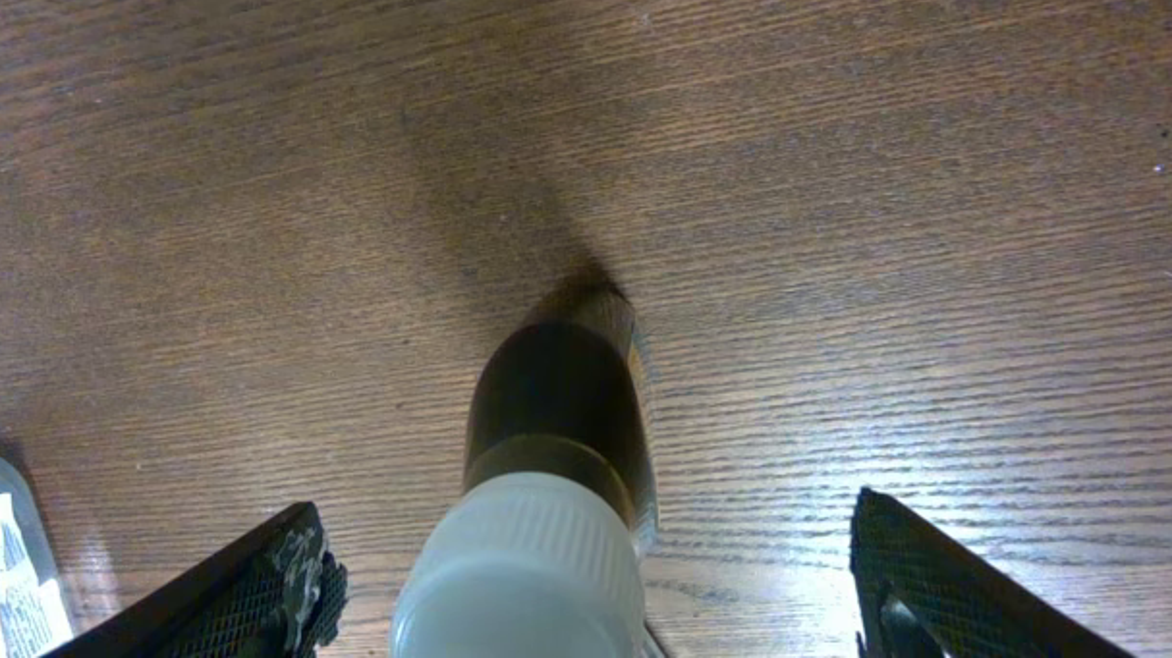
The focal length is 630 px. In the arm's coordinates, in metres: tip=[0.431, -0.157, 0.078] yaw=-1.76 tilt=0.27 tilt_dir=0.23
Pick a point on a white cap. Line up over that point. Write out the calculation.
White cap: pixel (524, 583)
Where the gripper would land: (562, 538)
Error right in the image ≈ -0.002 m
Error up in the image ≈ 0.009 m, after correcting for the viewing angle (in raw pixels, the point is below the landing spot)
Image right, in the arm's axes = (cos(yaw), sin(yaw)) = (cos(-1.76), sin(-1.76)) = (-0.188, -0.982)
Image up, in the arm's axes = (-sin(yaw), cos(yaw)) = (0.982, -0.188)
Move = error right · image right + error up · image up = -0.002 · (-0.188, -0.982) + 0.009 · (0.982, -0.188) = (0.009, 0.000) m
Goal = tip + move = (0.431, -0.157) + (0.009, 0.000) = (0.440, -0.157) m
Distance to move = √(0.009² + 0.000²) = 0.009 m
Lined up to begin with (within 0.02 m)? 0.009 < 0.02, so yes
